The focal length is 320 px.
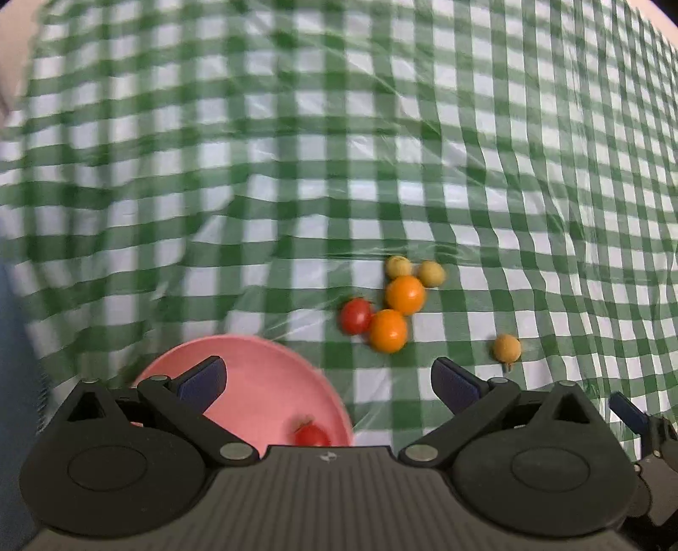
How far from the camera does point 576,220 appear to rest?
13.88 inches

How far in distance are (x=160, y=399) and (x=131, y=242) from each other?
30.1 centimetres

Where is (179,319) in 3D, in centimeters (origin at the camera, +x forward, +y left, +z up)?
(28.1, 14.6, -3.6)

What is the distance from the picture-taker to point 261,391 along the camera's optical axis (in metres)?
0.249

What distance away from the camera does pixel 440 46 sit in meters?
0.318

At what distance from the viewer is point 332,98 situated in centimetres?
34.2

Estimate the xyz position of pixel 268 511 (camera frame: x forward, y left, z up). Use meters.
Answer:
(0.042, 0.011, -0.039)

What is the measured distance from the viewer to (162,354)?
0.855 feet

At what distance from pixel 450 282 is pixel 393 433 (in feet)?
0.556

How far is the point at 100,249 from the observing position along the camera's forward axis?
0.291 meters

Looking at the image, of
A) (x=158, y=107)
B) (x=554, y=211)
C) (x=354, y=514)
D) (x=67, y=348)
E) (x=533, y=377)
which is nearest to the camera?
(x=354, y=514)

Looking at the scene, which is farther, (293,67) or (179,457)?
(293,67)

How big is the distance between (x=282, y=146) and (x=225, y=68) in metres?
0.132

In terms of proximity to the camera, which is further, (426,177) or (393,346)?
(426,177)

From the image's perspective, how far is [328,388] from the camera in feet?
0.781

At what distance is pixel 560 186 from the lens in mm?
359

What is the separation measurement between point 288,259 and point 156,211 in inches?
6.77
